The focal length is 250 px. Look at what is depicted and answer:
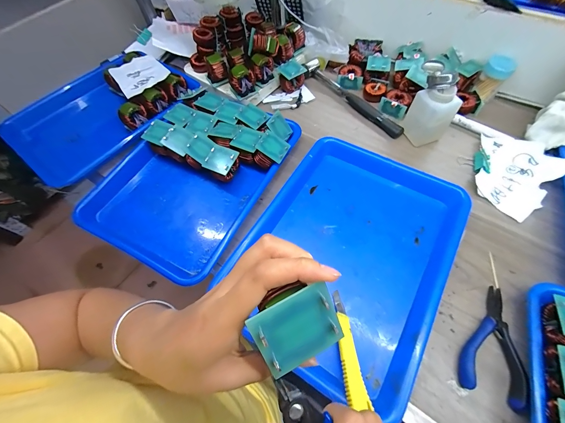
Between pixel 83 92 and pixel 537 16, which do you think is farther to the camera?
pixel 83 92

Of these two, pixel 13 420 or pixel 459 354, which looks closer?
pixel 13 420

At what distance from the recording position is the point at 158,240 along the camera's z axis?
395mm

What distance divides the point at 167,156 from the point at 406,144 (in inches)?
17.37

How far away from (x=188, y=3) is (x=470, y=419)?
0.909m

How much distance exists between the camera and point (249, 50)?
508 millimetres

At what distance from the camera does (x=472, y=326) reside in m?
0.313

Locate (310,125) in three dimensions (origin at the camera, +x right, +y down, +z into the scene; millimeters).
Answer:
(55, -170, 501)

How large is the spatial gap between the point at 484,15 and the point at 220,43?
0.505 metres

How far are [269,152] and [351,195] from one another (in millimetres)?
150

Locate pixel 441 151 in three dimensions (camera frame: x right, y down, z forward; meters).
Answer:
(0.288, -0.109, 0.460)

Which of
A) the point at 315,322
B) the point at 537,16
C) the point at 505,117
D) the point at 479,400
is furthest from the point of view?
the point at 505,117

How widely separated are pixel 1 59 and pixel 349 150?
1.188 meters

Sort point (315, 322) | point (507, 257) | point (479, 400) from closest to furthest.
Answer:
point (315, 322)
point (479, 400)
point (507, 257)

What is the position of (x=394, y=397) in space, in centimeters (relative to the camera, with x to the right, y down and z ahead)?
(11.7, 19.4, 26.5)

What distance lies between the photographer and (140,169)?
45.5cm

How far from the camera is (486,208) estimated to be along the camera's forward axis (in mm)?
393

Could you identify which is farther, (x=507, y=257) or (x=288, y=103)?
(x=288, y=103)

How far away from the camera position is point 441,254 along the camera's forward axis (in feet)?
1.123

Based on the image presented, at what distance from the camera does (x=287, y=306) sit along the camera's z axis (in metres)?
0.134

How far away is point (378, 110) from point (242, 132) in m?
0.277

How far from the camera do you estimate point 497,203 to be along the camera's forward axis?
15.64 inches

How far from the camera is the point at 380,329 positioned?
0.315 meters
